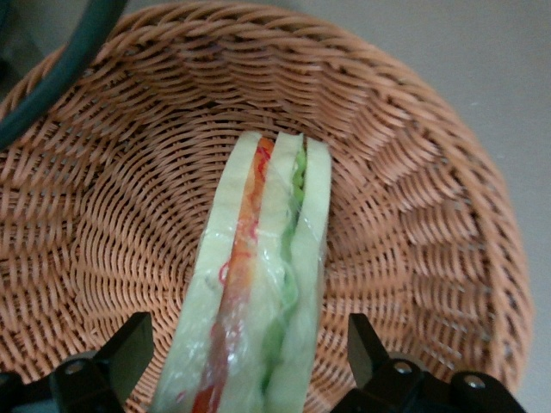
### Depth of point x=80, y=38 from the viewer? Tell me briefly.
Depth: 13.2 cm.

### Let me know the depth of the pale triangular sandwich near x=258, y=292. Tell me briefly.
Estimated at 12.0 cm.

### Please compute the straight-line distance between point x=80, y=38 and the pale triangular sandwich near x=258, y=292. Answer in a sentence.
My estimate is 12.2 cm.

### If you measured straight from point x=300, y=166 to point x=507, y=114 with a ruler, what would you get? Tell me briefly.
approx 12.4 cm

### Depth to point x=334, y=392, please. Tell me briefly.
20.8 cm.

